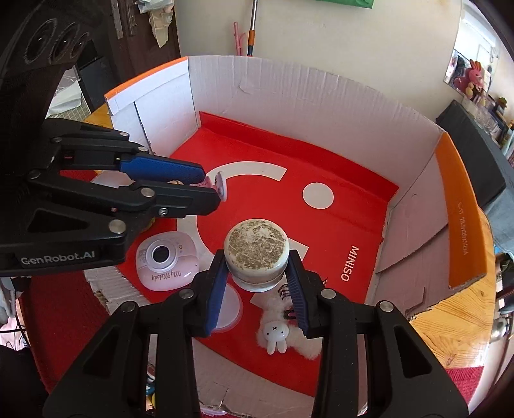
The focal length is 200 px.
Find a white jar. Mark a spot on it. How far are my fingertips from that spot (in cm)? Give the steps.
Where the fingertips would meet: pixel (257, 259), depth: about 12.9 cm
White jar: pixel (256, 247), depth: about 9.9 cm
Ahead = object depth - fingertip depth = 9.9 - 12.9 = -3.0 cm
Right of the fingertips: about -0.1 cm
Down from the fingertips: about -1.5 cm
Total distance = sqrt(ahead^2 + right^2 + down^2) = sqrt((-3.0)^2 + (-0.1)^2 + (-1.5)^2) = 3.4 cm
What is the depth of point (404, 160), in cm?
14.2
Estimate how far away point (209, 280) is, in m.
0.086
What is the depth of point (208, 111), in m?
0.229
